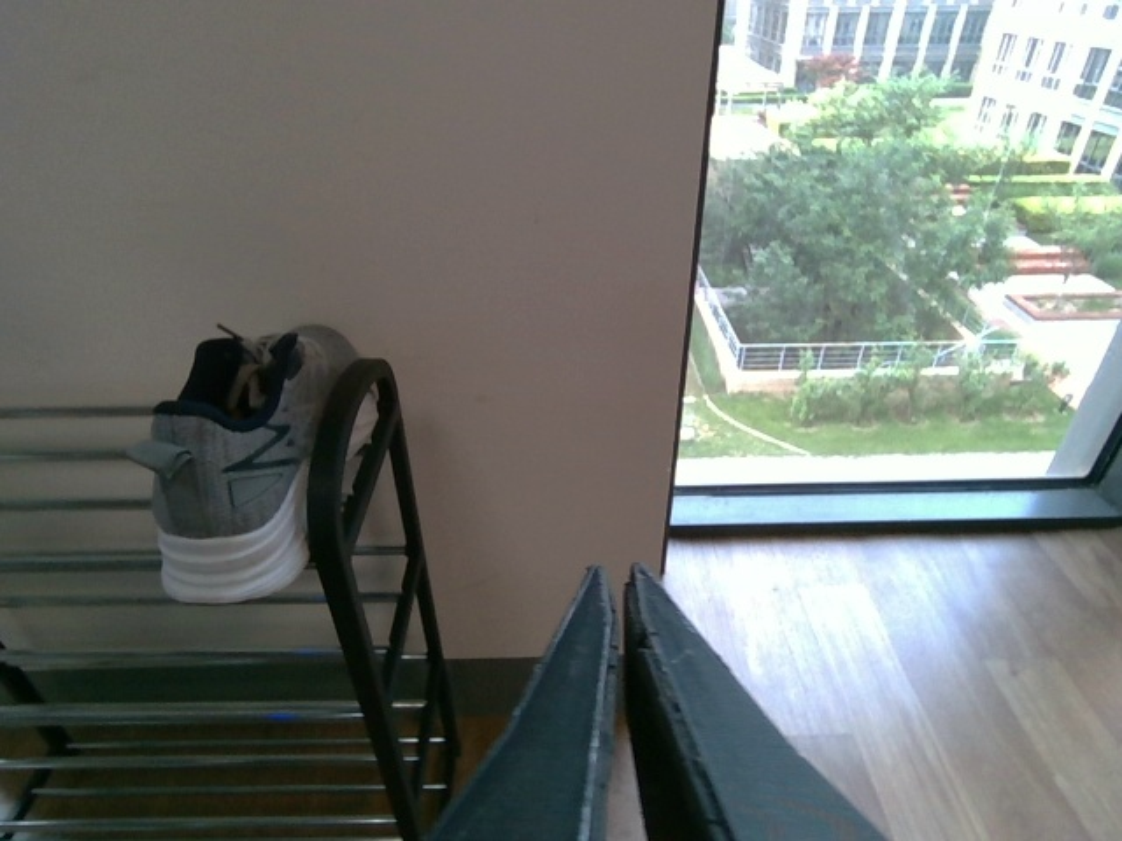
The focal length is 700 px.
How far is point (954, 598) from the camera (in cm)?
104.6
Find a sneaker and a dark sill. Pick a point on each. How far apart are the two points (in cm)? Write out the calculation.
Sneaker: at (228, 454), depth ≈ 35.6 cm
Dark sill: at (784, 508), depth ≈ 119.0 cm
Offset in the image plane ≈ 56.4 cm
Depth offset = 119.0 − 35.6 = 83.4 cm
Distance = √(offset in the image plane² + depth offset²) = √(56.4² + 83.4²) = 100.7 cm
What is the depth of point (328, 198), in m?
0.519
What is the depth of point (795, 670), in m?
0.943
